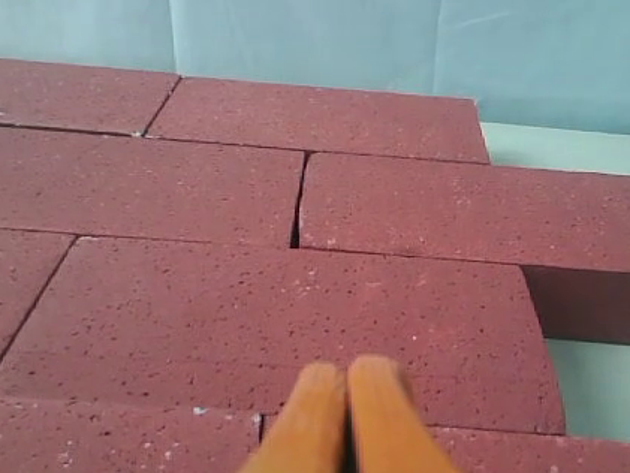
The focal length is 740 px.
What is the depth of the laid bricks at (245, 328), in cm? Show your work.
Actual size ≈ 23.3 cm
Endpoints: (34, 313), (545, 350)
Size in pixels = √((545 - 34)² + (350 - 313)²) = 512 px
Distance = focal length · actual size / size in pixels = 740 · 23.3 / 512 = 33.7 cm
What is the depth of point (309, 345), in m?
0.331
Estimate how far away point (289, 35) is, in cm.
67.2
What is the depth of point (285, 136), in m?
0.512
